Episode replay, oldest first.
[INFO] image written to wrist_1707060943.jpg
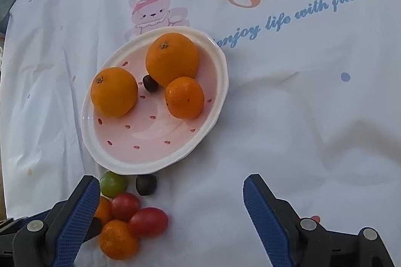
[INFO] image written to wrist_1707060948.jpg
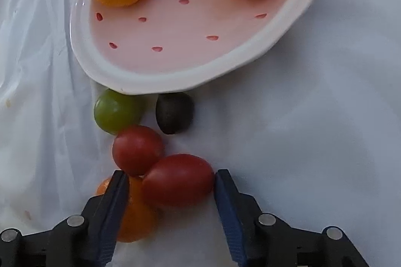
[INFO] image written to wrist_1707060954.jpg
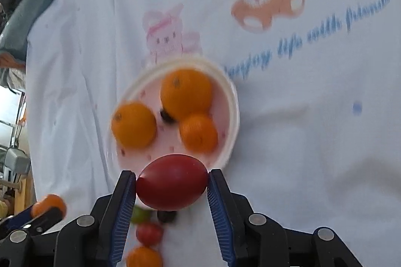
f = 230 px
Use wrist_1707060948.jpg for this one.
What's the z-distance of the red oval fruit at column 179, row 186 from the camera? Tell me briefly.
Roughly 111 mm.
